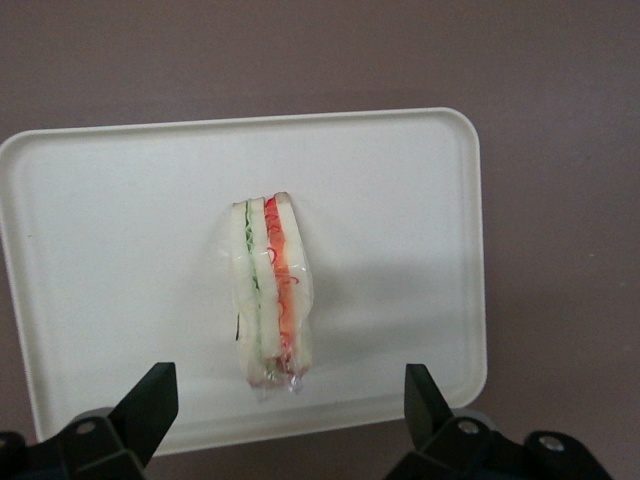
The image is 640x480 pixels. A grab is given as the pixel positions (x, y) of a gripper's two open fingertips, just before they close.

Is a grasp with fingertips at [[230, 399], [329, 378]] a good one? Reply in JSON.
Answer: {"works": false, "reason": "slips"}

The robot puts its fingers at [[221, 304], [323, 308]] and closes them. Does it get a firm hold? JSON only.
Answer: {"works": true}

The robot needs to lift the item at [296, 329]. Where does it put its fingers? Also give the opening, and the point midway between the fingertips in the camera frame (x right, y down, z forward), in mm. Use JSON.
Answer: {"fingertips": [[220, 292], [325, 280]], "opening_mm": 78, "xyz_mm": [-36, 30, 289]}

